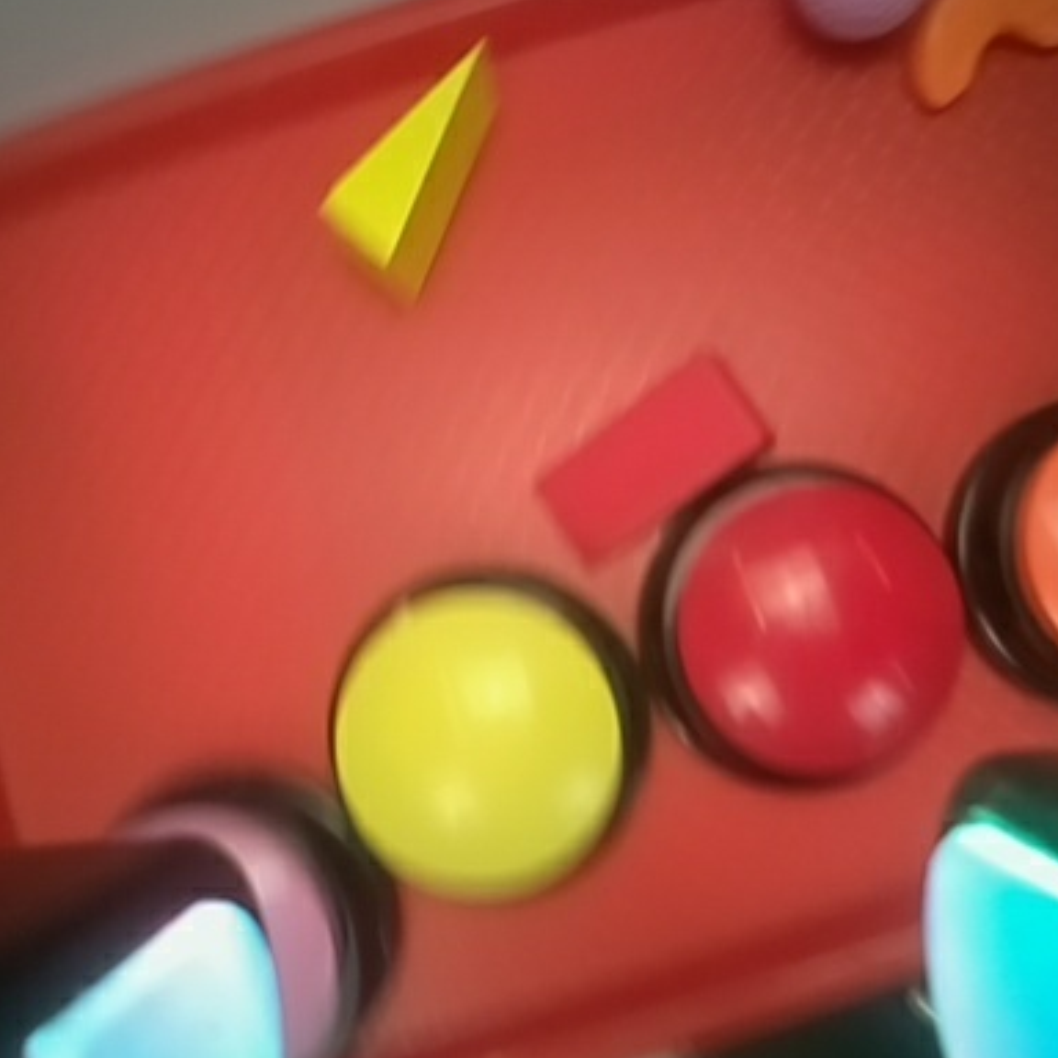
The actual distance between the red tray @ (155,447) and the red button @ (811,618) is close to 19.3 centimeters.
To grasp the red button @ (811,618), the gripper must open about 7.4 centimeters.
Of the red button @ (811,618) and the red tray, the camera is farther from the red tray.
